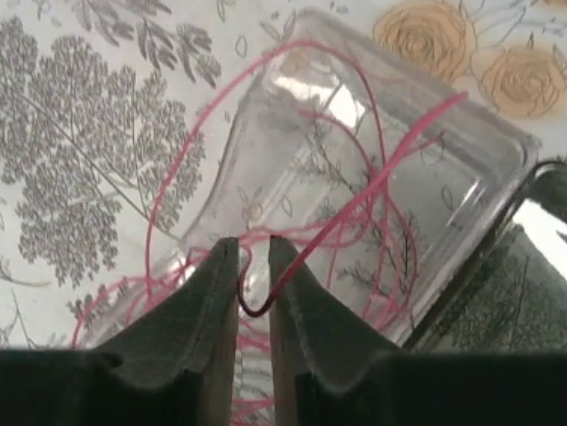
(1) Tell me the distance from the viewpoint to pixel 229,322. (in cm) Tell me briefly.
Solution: The camera sees pixel 229,322 at a depth of 10.9 cm.
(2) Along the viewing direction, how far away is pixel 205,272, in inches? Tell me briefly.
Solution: The distance from the camera to pixel 205,272 is 4.6 in.
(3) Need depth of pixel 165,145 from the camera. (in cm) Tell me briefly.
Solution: The estimated depth of pixel 165,145 from the camera is 25.9 cm.
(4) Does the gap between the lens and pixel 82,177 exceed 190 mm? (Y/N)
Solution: Y
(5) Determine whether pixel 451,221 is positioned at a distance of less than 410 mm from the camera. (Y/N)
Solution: Y
